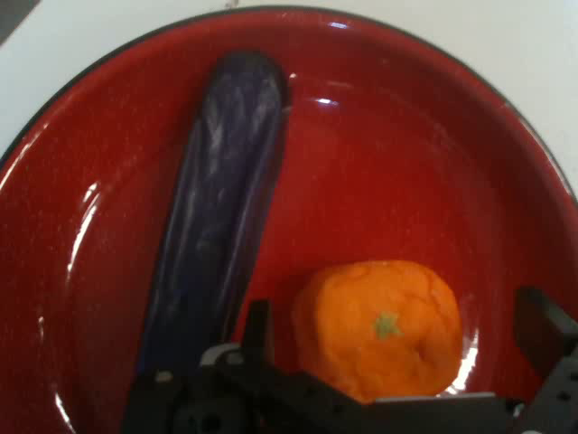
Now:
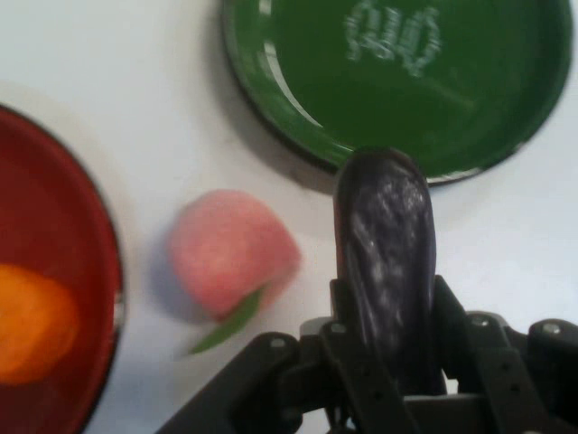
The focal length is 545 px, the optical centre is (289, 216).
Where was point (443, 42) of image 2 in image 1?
out of view
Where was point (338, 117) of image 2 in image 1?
out of view
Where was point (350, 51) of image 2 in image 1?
out of view
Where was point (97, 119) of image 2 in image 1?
[552, 132]
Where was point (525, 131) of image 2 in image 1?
out of view
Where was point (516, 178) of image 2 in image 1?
out of view
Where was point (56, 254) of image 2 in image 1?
[468, 290]
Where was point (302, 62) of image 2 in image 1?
out of view
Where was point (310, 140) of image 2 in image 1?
out of view
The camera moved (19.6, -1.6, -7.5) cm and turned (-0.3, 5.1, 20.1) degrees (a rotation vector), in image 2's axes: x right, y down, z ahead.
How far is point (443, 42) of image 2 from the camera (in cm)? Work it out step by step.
Same point in image 1: out of view, so can't triangulate
Depth: about 35.4 cm
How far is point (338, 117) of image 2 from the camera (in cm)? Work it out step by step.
Same point in image 1: out of view, so can't triangulate
Depth: about 33.8 cm
